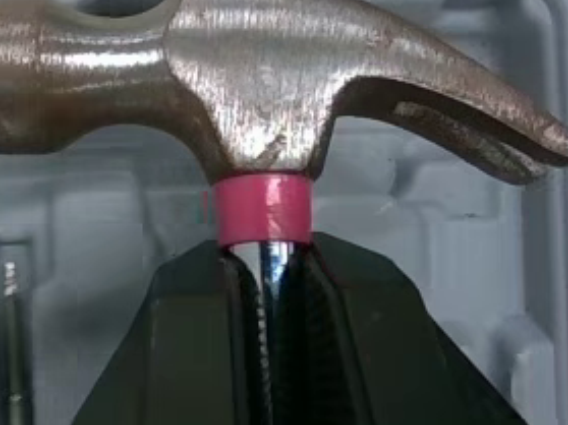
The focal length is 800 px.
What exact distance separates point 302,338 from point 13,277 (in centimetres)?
6.5

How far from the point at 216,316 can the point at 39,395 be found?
7.1 centimetres

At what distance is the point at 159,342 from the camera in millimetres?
74

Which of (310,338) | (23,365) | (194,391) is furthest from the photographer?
(23,365)

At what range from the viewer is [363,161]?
0.152m

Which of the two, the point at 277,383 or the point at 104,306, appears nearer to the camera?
the point at 277,383

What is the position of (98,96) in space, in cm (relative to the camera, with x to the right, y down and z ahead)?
(-2.2, -1.4, 9.4)

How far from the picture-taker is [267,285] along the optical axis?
0.313 feet

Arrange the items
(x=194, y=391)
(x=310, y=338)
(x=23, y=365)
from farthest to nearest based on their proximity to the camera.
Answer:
1. (x=23, y=365)
2. (x=310, y=338)
3. (x=194, y=391)

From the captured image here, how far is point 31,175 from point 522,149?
0.269ft

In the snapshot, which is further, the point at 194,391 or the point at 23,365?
the point at 23,365

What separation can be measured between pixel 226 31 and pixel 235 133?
0.041 ft

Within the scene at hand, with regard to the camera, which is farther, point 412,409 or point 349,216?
point 349,216

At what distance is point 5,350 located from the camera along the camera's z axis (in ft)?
0.442

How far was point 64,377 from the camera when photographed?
13.7 centimetres

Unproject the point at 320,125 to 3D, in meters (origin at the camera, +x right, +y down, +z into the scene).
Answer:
(0.004, -0.011, 0.099)

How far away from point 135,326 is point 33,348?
6.3 cm

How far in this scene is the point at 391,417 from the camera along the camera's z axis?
6.7cm

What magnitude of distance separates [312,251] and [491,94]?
2.9cm

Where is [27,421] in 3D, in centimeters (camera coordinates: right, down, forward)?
(-4.4, 3.6, 13.6)

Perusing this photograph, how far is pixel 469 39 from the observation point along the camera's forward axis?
155 mm

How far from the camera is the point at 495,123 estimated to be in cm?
10.1

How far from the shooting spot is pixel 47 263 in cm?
13.7
